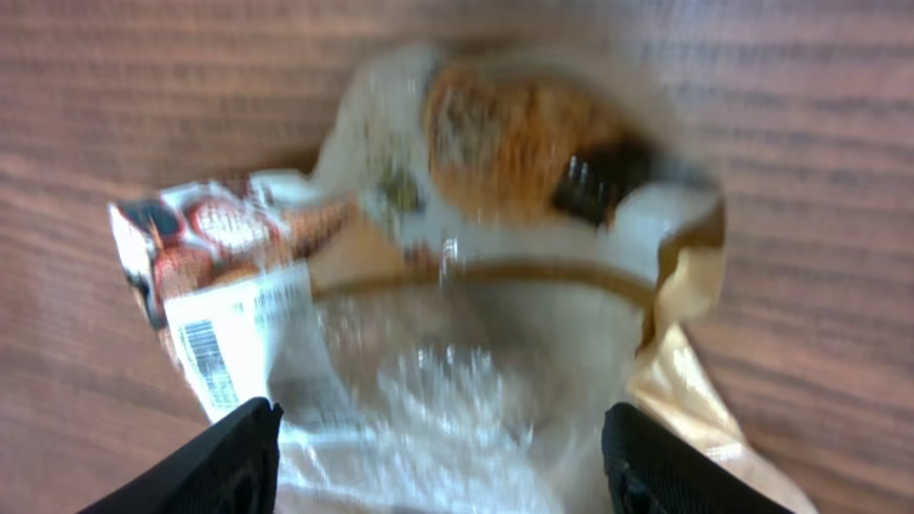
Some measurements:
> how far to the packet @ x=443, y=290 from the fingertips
~30 mm
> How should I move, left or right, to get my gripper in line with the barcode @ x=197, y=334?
left
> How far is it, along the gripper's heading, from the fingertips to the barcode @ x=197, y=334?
~25 mm
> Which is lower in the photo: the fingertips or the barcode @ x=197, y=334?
the fingertips
